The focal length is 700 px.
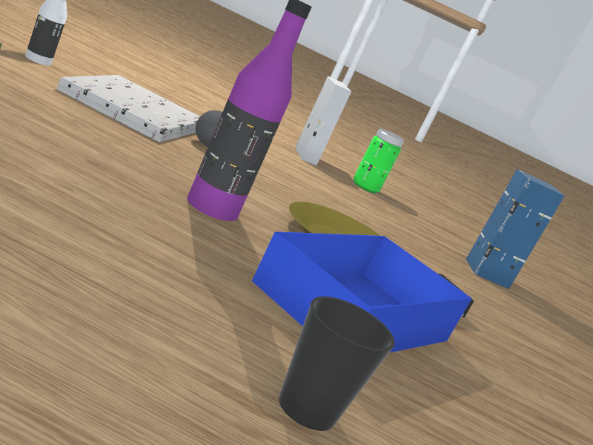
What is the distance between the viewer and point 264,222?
3.342 ft

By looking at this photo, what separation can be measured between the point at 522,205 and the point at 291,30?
0.55m

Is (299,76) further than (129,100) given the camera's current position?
Yes

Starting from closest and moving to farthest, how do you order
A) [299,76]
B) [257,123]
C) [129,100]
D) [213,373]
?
[213,373], [257,123], [129,100], [299,76]

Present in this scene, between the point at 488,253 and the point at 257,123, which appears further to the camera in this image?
the point at 488,253

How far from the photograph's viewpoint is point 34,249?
2.184 ft

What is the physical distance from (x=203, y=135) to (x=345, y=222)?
0.30 meters

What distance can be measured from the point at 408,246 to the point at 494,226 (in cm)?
16.4

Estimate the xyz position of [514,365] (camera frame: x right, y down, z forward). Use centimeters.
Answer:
(28.9, 18.9, 93.2)

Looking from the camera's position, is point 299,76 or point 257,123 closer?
point 257,123

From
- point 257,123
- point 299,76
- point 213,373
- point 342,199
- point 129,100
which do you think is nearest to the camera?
point 213,373

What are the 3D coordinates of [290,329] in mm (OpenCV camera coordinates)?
(-7, 113, 744)

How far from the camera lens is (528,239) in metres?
1.23

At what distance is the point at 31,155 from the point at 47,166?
2.9 centimetres

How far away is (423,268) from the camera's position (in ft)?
3.05

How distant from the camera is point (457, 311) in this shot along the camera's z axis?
34.51 inches

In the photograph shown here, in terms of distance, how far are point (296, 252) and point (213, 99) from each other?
0.96m

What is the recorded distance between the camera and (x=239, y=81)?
90.8 centimetres

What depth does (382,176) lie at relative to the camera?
1.47 m

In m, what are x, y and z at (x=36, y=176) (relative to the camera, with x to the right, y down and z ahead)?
(-0.303, -0.053, 0.819)

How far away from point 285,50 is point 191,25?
6.532ft

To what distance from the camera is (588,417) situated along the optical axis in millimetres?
880

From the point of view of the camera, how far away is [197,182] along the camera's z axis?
950 millimetres
